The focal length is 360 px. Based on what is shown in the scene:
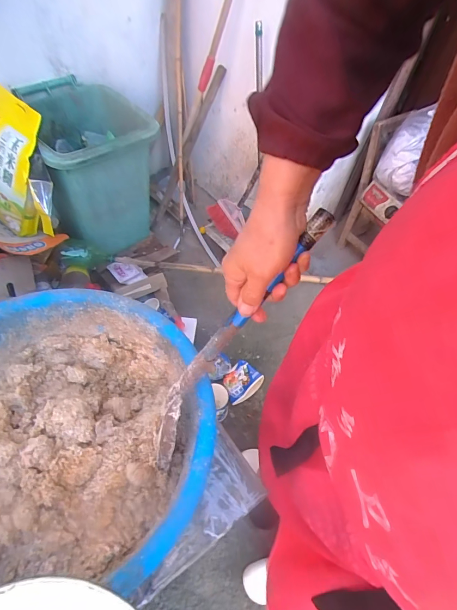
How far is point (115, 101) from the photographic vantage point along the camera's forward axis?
4.040 ft

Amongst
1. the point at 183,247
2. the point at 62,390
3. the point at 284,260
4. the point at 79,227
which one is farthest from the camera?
the point at 183,247

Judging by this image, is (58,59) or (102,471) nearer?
(102,471)

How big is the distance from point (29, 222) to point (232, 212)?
773 mm

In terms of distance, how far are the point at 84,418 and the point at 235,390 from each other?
0.88 meters

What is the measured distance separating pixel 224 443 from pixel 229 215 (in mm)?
1171

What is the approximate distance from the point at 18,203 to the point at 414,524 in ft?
4.10

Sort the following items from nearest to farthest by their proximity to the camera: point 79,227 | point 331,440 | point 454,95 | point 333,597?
point 454,95 < point 331,440 < point 333,597 < point 79,227

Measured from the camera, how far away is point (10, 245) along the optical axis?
3.402 feet

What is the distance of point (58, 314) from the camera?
0.49 meters

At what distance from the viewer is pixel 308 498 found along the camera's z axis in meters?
0.37

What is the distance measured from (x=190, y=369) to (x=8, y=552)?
0.844 feet

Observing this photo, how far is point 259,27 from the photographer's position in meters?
1.14

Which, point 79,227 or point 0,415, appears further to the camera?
point 79,227

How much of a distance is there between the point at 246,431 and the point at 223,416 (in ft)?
0.32

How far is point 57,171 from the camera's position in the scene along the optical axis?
41.60 inches

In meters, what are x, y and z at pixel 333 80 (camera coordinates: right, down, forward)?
(0.082, -0.175, 0.279)

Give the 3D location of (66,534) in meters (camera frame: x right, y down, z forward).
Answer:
(-0.166, 0.235, 0.366)

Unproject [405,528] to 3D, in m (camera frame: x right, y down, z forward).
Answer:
(0.088, 0.111, 0.179)

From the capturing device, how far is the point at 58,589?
0.24 m

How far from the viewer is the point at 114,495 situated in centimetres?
38.7

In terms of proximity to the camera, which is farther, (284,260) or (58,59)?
(58,59)

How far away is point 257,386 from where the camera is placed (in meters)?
1.26
